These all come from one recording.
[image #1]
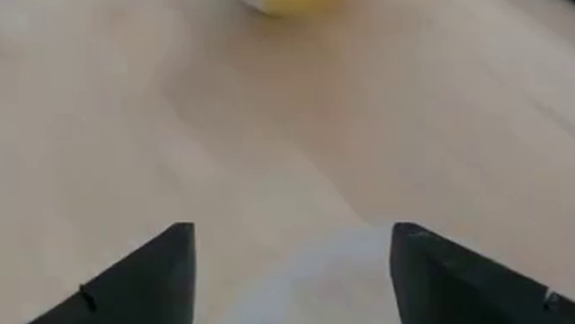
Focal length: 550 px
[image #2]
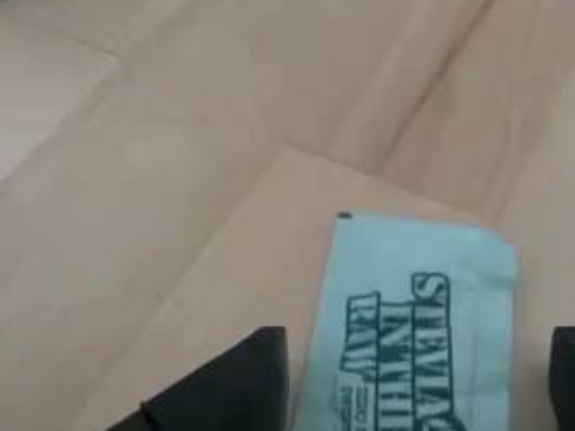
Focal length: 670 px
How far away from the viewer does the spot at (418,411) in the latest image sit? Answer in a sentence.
The range from the camera to the spot at (418,411) in the latest image is 10.4 cm.

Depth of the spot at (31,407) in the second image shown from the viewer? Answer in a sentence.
The spot at (31,407) in the second image shown appears at a camera distance of 11.5 cm.

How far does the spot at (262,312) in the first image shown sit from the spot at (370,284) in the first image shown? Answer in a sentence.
The spot at (262,312) in the first image shown lies at a distance from the spot at (370,284) in the first image shown of about 3.9 cm.

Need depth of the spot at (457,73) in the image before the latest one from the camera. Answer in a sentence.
The spot at (457,73) in the image before the latest one is at a depth of 25.4 cm.

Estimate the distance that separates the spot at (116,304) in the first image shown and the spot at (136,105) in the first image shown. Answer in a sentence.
In the real scene, the spot at (116,304) in the first image shown and the spot at (136,105) in the first image shown are separated by 18.3 cm, point to point.

